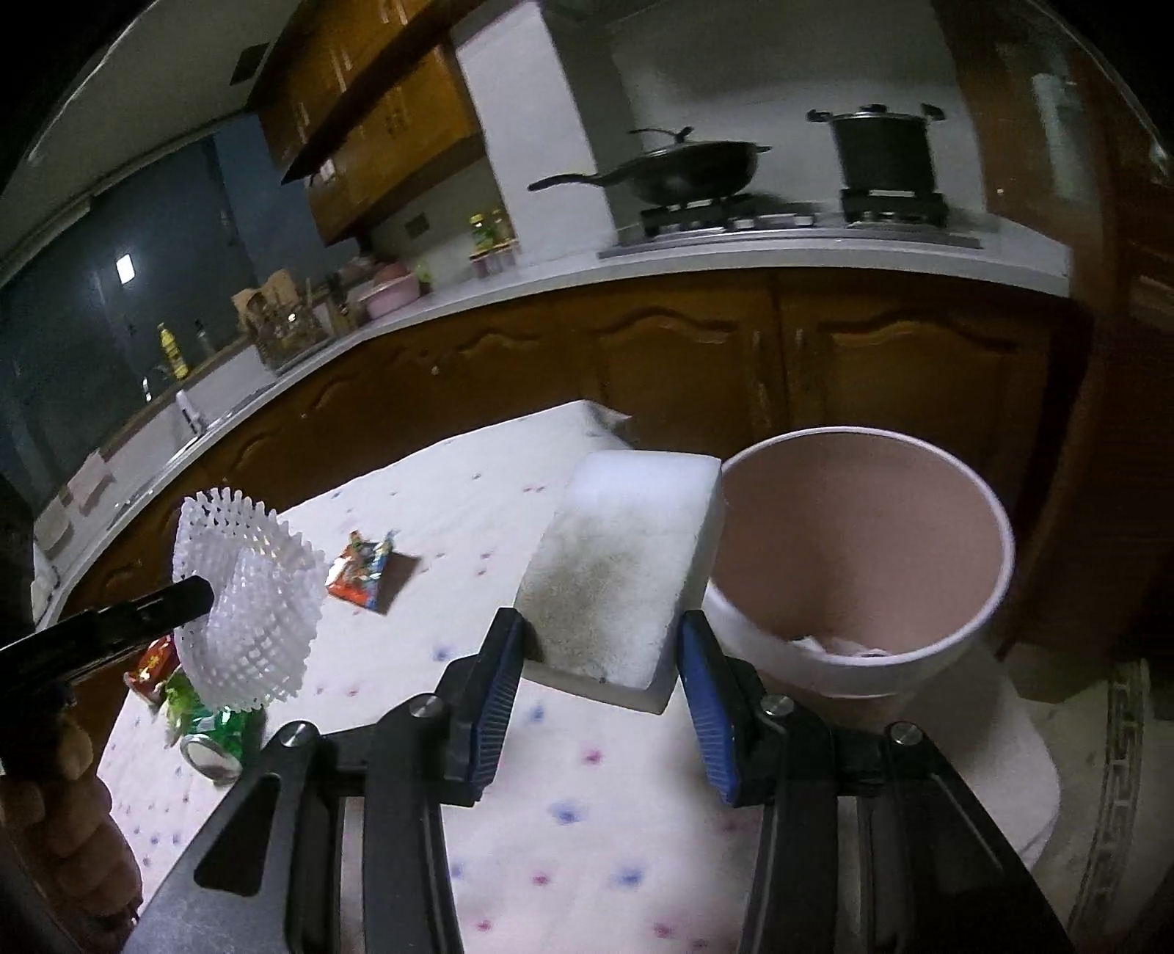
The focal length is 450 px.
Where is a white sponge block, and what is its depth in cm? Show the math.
Position in the image: (625, 555)
Opposite edges: (539, 543), (703, 594)
Apparent size = sqrt((703 - 539)**2 + (594 - 543)**2) = 172 px
True size ~ 5.1 cm
Depth = focal length * true size / apparent size = 450 * 5.1 / 172 = 13.3 cm
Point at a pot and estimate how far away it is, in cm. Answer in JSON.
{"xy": [682, 173], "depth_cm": 71.9}
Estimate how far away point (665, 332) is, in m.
0.75
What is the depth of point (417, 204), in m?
1.53
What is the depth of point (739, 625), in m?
0.20
